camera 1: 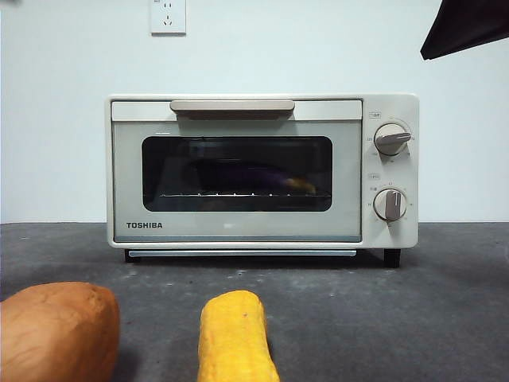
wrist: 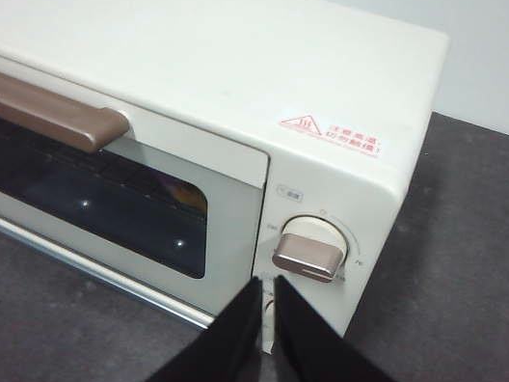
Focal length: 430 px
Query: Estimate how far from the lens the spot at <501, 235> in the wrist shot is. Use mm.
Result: around 467 millimeters
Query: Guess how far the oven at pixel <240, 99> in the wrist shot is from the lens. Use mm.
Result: around 228 millimeters
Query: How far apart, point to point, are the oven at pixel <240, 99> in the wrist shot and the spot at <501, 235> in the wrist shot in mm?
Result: around 376 millimeters
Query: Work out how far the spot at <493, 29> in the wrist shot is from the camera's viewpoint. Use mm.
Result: around 552 millimeters
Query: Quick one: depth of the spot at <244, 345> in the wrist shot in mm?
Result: around 84 millimeters
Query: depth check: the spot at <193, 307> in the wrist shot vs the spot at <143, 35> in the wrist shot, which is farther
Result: the spot at <193, 307> in the wrist shot
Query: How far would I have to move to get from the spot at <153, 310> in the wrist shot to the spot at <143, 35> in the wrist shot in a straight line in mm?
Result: around 214 millimeters
